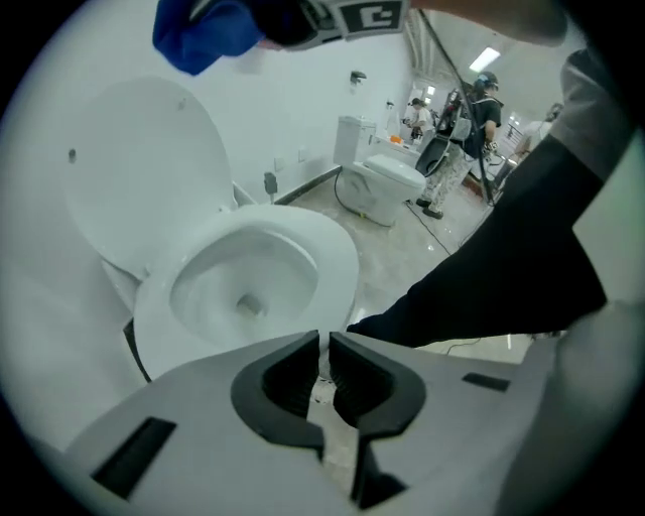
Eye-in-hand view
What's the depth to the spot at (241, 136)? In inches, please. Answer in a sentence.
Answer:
Relative to the camera, the spot at (241, 136) sits at a depth of 22.2 inches.
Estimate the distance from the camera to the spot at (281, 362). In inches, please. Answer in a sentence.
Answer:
The camera depth at the spot at (281, 362) is 2.6 inches.
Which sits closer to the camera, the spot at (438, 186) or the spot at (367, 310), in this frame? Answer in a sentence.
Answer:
Of the spot at (438, 186) and the spot at (367, 310), the lower depth value goes to the spot at (367, 310).
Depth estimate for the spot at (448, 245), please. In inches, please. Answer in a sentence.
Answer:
From the viewpoint of this photo, the spot at (448, 245) is 47.2 inches away.
